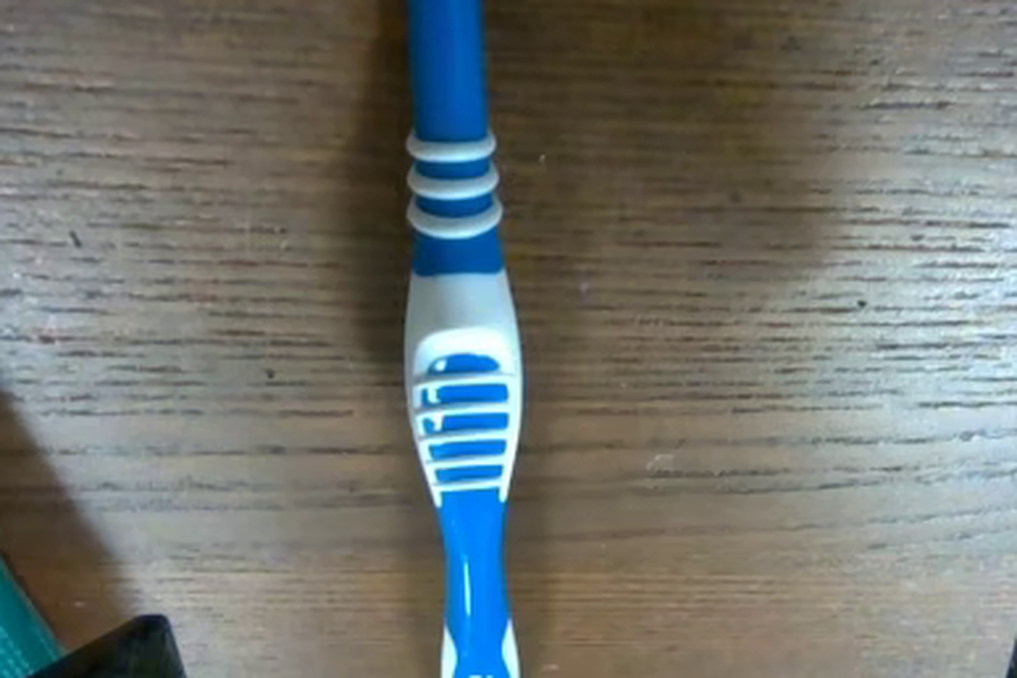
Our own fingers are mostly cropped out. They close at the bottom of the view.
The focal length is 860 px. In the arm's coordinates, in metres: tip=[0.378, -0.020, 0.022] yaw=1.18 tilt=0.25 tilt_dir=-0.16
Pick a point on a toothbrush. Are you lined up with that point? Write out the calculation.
Toothbrush: at (458, 324)
Spot straight below the gripper: (585, 446)
Offset right in the picture ≈ -0.013 m
Offset up in the picture ≈ 0.034 m
Picture right, in the arm's axes = (cos(yaw), sin(yaw)) = (cos(1.18), sin(1.18)) = (0.381, 0.925)
Picture up, in the arm's axes = (-sin(yaw), cos(yaw)) = (-0.925, 0.381)
Move = offset right × picture right + offset up × picture up = -0.013 × (0.381, 0.925) + 0.034 × (-0.925, 0.381) = (-0.036, 0.001) m
Target = tip + move = (0.378, -0.020) + (-0.036, 0.001) = (0.342, -0.019) m
Length of the move = √((-0.036)² + 0.001²) = 0.036 m
Lined up (within 0.02 m)? 0.036 ≥ 0.02, so no
